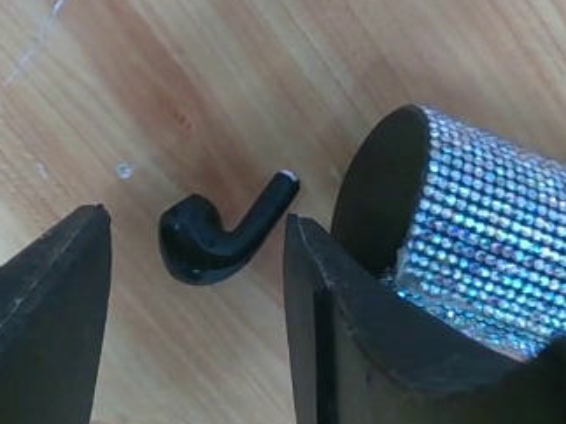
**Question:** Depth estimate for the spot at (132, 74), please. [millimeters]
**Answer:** The distance from the camera to the spot at (132, 74) is 147 mm.

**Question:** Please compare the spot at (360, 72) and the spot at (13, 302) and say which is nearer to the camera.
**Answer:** Of the spot at (360, 72) and the spot at (13, 302), nearest the camera position is the spot at (13, 302).

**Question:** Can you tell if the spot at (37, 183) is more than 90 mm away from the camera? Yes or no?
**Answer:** Yes

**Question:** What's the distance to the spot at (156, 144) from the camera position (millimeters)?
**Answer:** From the viewpoint of this photo, the spot at (156, 144) is 153 mm away.

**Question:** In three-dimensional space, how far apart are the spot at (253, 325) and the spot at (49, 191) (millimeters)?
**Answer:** Taking depth into account, the spot at (253, 325) and the spot at (49, 191) are 54 mm apart.

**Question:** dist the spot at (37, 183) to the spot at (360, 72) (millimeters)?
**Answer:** Measured point to point, the spot at (37, 183) and the spot at (360, 72) are 70 mm apart.

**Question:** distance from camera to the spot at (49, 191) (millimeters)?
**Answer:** In this image, the depth of the spot at (49, 191) is roughly 151 mm.

